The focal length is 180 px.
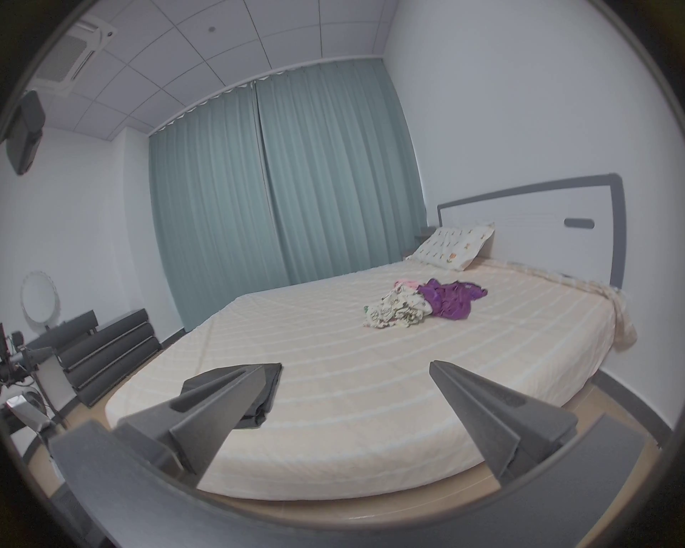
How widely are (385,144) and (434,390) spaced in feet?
7.077

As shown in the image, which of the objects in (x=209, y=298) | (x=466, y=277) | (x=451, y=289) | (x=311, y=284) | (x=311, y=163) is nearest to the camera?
(x=451, y=289)

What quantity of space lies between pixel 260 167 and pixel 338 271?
1.408 metres

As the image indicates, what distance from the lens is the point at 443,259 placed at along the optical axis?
1.143m

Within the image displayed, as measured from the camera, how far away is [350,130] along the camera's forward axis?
1.663 m

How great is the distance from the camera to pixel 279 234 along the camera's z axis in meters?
1.872

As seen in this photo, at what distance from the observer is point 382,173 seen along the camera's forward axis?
1.784m

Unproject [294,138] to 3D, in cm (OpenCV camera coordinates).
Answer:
(-50.4, -144.8, 166.6)

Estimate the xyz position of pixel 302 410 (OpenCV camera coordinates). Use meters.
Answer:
(-0.091, 0.311, 0.362)

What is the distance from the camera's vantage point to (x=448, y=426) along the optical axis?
0.254m

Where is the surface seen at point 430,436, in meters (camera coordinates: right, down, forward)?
(0.160, 0.294, 0.250)

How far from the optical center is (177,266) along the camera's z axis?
73.77 inches

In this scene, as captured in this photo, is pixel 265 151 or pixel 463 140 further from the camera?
pixel 265 151

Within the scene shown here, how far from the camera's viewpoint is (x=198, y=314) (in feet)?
6.661

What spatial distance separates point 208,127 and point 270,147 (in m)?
0.938

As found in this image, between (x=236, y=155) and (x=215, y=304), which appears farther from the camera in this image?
(x=215, y=304)

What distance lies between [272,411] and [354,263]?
1697 mm

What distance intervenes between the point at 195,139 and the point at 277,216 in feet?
5.054

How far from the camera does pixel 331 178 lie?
1.778m

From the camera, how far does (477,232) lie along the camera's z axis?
102.9 cm

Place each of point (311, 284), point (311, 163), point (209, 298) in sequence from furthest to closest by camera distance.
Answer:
point (209, 298)
point (311, 163)
point (311, 284)

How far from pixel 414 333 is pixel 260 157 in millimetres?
2138

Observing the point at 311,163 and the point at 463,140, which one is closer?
the point at 463,140
